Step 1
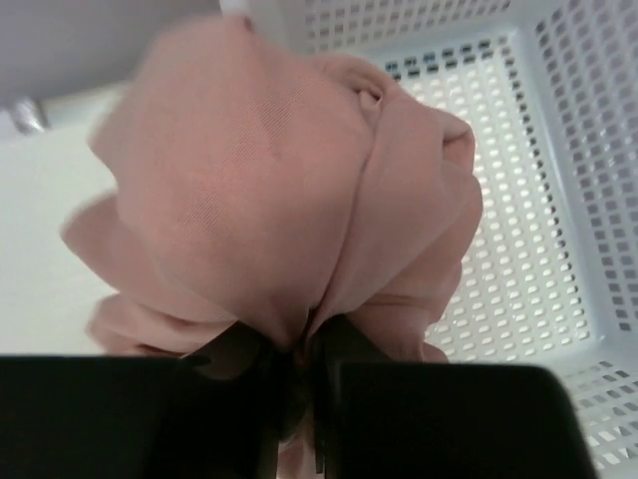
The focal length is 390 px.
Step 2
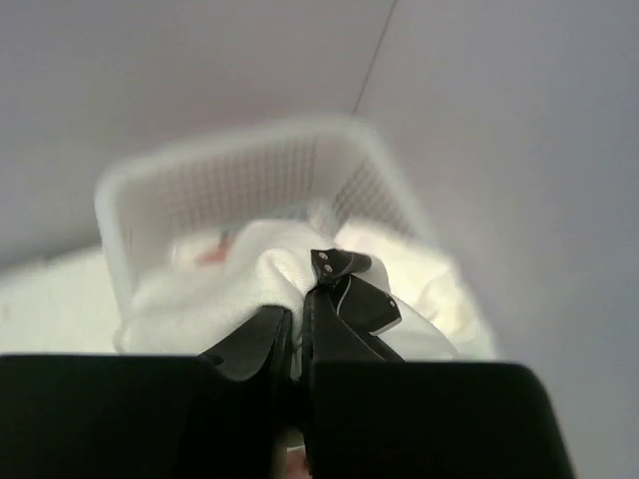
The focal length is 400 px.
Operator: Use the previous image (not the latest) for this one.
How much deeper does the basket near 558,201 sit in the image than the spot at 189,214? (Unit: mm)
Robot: 211 mm
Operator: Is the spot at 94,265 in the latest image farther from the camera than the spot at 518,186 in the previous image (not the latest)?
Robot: yes
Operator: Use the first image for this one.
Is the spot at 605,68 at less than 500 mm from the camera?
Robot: yes
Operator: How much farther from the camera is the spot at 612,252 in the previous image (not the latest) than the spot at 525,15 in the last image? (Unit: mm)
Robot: 62 mm
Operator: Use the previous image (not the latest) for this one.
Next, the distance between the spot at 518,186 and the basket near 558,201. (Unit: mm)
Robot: 36 mm
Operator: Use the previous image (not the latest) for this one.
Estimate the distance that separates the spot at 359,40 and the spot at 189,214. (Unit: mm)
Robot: 239 mm
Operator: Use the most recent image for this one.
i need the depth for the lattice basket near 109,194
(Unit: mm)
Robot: 308 mm
